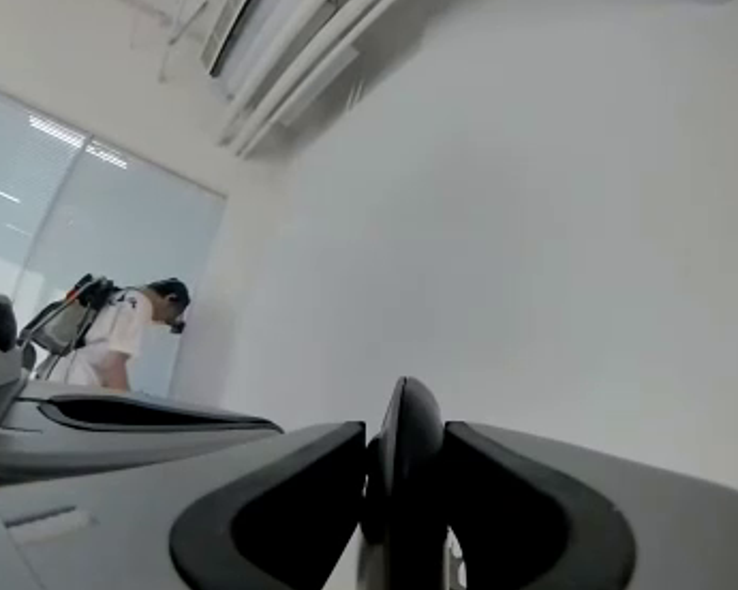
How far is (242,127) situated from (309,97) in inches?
24.30

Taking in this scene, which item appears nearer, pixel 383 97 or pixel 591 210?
pixel 591 210

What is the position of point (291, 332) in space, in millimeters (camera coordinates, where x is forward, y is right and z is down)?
(1393, -333, 163)

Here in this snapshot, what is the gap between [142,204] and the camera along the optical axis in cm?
195.5

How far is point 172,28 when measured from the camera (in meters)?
1.615

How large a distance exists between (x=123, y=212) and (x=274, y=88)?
129.6cm

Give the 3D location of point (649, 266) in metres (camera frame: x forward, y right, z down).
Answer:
(0.423, 0.464, -0.040)

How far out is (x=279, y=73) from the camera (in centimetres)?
168.6

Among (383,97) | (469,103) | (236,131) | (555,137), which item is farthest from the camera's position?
(236,131)

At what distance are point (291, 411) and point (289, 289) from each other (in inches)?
22.94

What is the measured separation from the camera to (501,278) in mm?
659

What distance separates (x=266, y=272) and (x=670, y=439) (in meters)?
1.922

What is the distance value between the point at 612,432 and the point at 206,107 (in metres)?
3.001

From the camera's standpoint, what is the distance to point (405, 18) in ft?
4.987

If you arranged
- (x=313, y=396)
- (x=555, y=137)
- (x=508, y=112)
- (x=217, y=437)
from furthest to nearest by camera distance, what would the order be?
(x=313, y=396) > (x=508, y=112) > (x=555, y=137) > (x=217, y=437)

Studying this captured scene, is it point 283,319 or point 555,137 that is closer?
point 555,137

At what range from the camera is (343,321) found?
1102 millimetres

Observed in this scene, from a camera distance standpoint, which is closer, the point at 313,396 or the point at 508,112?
the point at 508,112

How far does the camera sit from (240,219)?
7.705 ft

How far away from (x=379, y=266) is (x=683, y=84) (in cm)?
92.2

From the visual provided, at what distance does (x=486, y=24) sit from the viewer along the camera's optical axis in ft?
3.053

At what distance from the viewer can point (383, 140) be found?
125.3cm

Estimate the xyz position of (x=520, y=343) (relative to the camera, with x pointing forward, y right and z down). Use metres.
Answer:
(0.588, 0.294, 0.098)
